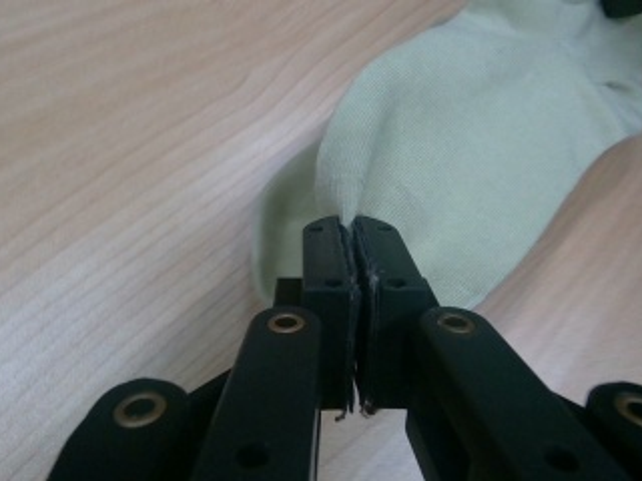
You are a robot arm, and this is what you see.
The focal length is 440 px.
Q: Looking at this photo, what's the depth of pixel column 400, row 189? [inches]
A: Approx. 5 in
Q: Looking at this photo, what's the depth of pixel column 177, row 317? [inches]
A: Approx. 6 in
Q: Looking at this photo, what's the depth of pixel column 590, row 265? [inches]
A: Approx. 7 in
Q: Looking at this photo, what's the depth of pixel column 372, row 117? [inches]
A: Approx. 5 in
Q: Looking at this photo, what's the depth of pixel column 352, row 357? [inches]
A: Approx. 3 in
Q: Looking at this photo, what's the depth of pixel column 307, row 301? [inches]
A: Approx. 3 in
